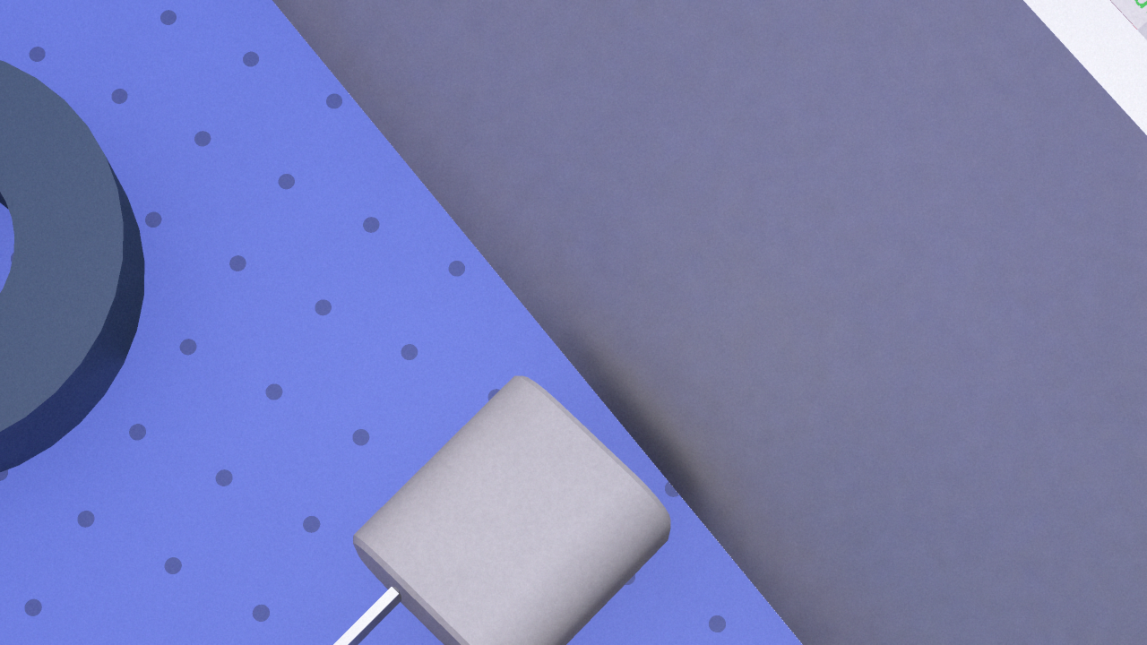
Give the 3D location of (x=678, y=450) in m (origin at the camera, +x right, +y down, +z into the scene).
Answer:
(0.015, 0.018, 0.343)

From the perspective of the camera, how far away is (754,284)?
0.249 m

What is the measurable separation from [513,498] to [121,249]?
7.1 cm

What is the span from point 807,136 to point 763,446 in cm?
9.7

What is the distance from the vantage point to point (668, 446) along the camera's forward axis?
0.349 m

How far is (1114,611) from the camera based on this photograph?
0.218 m

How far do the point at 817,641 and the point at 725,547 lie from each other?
0.022 meters

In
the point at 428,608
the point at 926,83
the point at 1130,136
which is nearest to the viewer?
the point at 1130,136

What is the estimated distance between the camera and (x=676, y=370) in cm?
31.0

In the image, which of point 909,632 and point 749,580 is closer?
point 909,632

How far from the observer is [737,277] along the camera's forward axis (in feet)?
0.831

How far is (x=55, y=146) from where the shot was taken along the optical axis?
0.361 m

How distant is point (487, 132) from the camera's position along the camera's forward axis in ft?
1.028

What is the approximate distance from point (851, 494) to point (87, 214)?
0.139 meters

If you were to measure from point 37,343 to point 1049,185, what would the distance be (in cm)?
21.7

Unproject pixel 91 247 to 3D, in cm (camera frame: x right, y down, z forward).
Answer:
(-7.1, -1.1, 35.7)

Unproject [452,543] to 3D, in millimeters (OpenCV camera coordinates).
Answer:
(-17, 31, 337)

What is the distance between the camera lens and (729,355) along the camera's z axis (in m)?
0.279

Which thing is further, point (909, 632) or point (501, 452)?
point (501, 452)

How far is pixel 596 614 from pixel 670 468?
0.025 m

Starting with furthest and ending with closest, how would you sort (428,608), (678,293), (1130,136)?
(428,608)
(678,293)
(1130,136)

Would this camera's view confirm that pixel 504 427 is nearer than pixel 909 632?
No

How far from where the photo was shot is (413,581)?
1.102 feet
